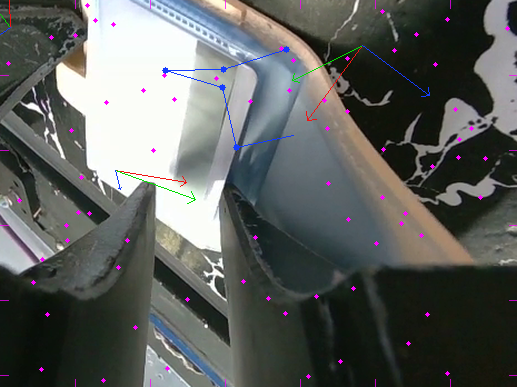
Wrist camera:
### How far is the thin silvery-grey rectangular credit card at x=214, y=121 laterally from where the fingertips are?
7 millimetres right

